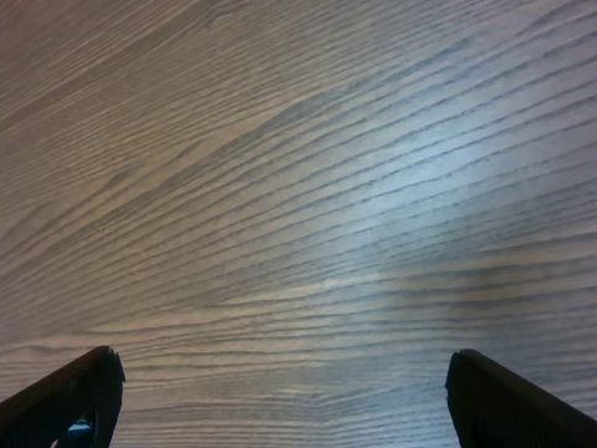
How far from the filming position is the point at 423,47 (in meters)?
0.243

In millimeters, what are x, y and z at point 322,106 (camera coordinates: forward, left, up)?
(266, -16, 77)

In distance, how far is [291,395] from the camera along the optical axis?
0.919 ft

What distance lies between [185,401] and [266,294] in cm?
11.4

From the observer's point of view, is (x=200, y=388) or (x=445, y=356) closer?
(x=445, y=356)

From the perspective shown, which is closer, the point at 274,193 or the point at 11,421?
the point at 11,421

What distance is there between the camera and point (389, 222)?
25.4cm

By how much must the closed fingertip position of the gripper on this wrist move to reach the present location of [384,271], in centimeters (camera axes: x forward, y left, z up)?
(16.1, -5.8, 0.4)

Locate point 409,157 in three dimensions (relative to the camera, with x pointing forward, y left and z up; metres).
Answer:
(0.248, -0.068, 0.041)

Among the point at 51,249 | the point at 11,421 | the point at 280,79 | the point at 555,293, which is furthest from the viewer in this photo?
the point at 51,249

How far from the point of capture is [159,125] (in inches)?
12.28

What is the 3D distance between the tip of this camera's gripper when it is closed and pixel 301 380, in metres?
0.197

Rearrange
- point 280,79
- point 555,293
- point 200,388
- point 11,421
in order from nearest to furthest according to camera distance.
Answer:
1. point 11,421
2. point 555,293
3. point 280,79
4. point 200,388

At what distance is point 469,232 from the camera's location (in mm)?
238

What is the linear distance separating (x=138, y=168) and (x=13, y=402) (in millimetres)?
280

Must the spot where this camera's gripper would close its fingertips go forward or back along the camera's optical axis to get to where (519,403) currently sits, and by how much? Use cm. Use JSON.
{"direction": "back", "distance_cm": 2.6}

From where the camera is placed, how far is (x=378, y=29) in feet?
0.827

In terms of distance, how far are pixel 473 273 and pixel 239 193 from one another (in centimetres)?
16.1

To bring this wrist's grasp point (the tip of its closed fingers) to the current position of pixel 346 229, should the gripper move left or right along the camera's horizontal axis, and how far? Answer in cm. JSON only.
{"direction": "right", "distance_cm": 3.5}

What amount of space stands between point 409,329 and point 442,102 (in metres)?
0.138

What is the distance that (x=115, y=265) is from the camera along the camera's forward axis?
33.3 cm

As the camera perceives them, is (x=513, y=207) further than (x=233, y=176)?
No

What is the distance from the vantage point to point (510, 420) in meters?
0.072

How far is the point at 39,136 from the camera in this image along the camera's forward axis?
14.14 inches

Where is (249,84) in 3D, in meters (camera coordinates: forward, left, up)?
(0.284, 0.035, 0.099)

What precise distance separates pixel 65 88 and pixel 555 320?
406 mm

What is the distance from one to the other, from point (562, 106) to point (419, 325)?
145 mm
